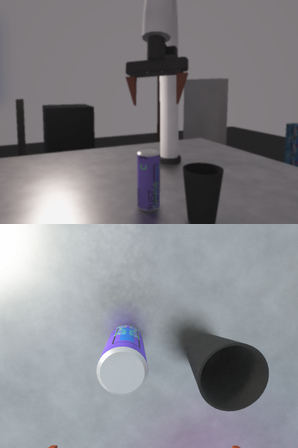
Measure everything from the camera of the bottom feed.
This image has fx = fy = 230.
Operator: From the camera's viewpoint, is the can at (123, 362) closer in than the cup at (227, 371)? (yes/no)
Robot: yes
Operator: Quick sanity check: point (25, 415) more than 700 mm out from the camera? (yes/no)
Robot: no
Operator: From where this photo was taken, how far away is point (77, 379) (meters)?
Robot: 0.371 m, roughly.
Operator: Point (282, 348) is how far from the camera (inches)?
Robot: Its depth is about 15.1 in.
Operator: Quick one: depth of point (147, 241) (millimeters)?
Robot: Around 333 mm.
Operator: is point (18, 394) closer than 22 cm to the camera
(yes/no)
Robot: no
